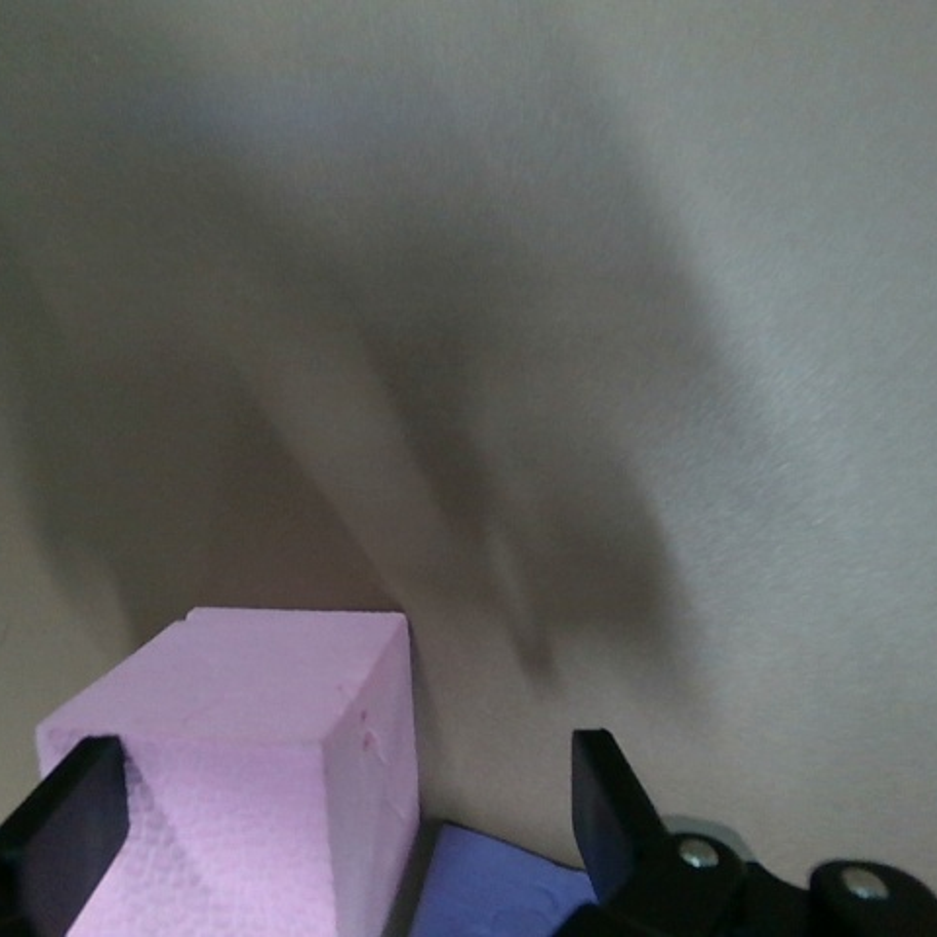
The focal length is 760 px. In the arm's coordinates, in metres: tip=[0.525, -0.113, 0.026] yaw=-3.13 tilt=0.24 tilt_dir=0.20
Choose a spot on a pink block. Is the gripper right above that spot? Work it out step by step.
Pink block: at (264, 723)
Where the gripper would land: (351, 746)
Gap right in the picture ≈ -0.008 m
Gap up in the picture ≈ 0.018 m
Picture right, in the arm's axes = (cos(yaw), sin(yaw)) = (cos(-3.13), sin(-3.13)) = (-1.000, -0.012)
Picture up, in the arm's axes = (-sin(yaw), cos(yaw)) = (0.012, -1.000)
Move = gap right × picture right + gap up × picture up = -0.008 × (-1.000, -0.012) + 0.018 × (0.012, -1.000) = (0.008, -0.018) m
Target = tip + move = (0.525, -0.113) + (0.008, -0.018) = (0.533, -0.131) m
Distance to move = √(0.008² + (-0.018)²) = 0.01970 m
Lined up (within 0.02 m)? 0.01970 < 0.02, so yes
